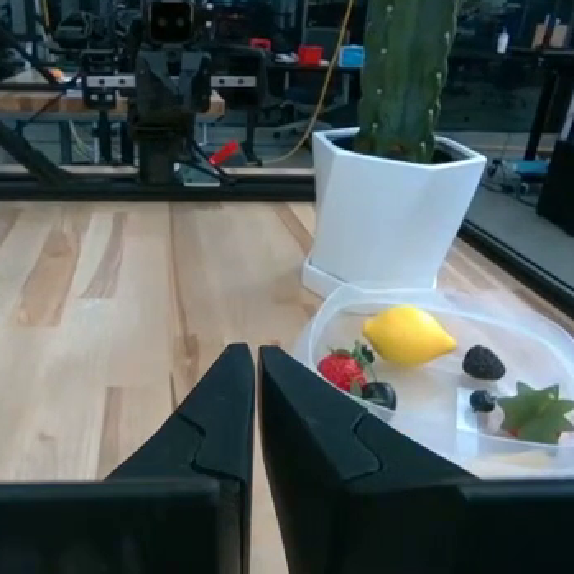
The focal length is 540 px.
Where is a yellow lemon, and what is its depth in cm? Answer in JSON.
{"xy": [407, 336], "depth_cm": 38.7}
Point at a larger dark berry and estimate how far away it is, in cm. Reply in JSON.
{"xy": [484, 365], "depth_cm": 37.3}
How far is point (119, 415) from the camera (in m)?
0.341
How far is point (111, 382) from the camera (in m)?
0.370
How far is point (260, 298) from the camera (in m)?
0.491
